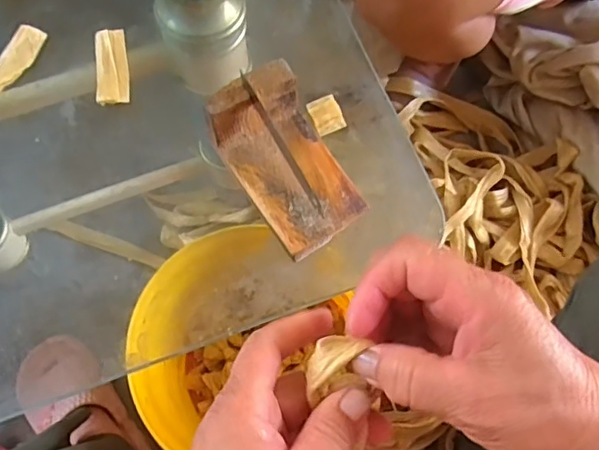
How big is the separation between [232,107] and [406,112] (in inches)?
20.80

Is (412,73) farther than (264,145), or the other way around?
(412,73)

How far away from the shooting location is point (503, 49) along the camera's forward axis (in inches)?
32.43

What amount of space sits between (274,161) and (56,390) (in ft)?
1.725

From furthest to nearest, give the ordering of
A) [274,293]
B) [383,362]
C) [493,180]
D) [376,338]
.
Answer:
[493,180], [274,293], [376,338], [383,362]

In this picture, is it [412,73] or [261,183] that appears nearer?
[261,183]

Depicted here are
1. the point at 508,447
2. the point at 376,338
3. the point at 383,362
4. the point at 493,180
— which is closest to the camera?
the point at 508,447

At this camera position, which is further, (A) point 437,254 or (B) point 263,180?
(B) point 263,180

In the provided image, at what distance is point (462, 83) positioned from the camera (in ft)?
3.045

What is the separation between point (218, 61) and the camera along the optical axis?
519 mm

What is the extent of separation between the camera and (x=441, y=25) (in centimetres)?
55.4

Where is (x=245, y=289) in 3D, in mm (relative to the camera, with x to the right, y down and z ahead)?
(-35, 42, 356)

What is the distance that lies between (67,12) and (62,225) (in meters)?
0.454

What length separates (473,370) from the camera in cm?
21.2

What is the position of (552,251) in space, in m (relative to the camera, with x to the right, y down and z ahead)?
(0.365, 0.038, 0.783)

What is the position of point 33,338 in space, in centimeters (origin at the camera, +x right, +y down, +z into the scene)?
(-36.5, 15.6, 77.3)

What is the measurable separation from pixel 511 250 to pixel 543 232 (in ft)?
0.189

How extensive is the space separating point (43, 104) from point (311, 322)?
271 mm

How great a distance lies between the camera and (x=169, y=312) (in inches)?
23.55

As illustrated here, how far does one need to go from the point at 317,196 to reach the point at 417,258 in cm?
14.7

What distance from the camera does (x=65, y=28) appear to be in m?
0.428

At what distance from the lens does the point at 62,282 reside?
31.81 inches

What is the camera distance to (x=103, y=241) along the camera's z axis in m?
0.835
